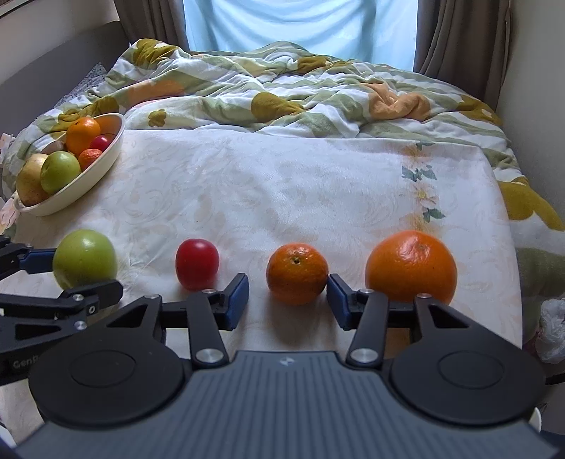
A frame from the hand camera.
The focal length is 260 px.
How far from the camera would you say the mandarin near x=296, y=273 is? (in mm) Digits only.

138

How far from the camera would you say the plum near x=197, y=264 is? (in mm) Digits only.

154

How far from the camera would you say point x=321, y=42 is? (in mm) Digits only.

1149

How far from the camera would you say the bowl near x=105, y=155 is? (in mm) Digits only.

230

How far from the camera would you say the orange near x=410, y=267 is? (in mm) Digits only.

123

